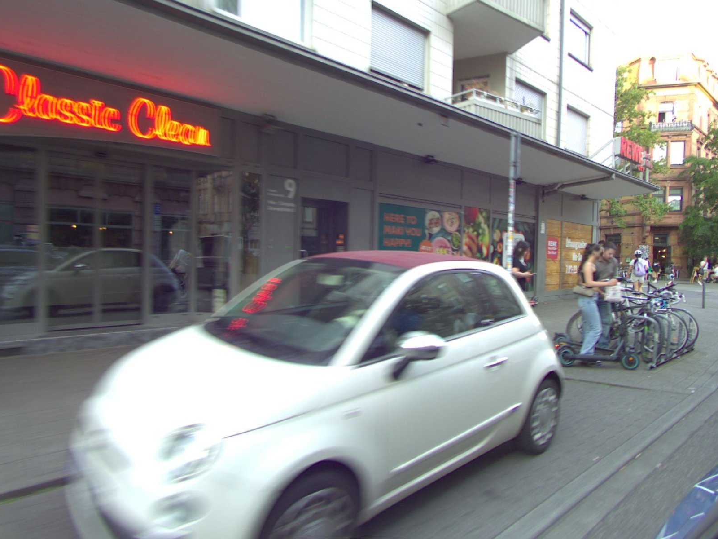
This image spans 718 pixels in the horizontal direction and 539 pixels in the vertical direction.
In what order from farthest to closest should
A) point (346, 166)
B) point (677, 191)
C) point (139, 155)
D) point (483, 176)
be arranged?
point (677, 191), point (483, 176), point (346, 166), point (139, 155)

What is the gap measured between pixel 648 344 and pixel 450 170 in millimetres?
5294

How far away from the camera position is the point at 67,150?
231 inches

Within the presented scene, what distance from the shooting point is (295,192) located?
7.65m

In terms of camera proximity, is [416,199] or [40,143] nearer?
[40,143]

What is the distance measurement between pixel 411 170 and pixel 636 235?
37.0 m

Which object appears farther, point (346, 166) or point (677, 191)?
point (677, 191)

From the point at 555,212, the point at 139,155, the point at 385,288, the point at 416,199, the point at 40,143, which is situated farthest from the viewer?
the point at 555,212

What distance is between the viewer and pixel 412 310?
422cm

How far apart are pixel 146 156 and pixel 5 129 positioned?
1.70m

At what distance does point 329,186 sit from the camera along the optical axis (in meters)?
8.15

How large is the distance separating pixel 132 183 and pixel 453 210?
7634mm

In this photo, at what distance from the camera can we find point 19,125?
5.06 metres

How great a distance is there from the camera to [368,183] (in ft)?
28.6

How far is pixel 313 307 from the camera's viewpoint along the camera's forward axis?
3.65 m

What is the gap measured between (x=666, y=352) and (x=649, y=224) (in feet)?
119

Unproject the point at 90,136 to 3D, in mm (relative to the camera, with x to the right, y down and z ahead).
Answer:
(-3378, -1608, 5526)

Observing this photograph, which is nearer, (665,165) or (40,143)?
(40,143)

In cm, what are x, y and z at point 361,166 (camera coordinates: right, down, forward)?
(4, -193, 866)

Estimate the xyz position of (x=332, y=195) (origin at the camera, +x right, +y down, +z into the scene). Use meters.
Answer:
(-0.49, -1.30, 8.17)

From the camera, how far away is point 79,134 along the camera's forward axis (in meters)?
5.46

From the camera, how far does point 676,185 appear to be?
1460 inches

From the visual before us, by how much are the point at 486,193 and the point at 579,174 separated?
3.00 m
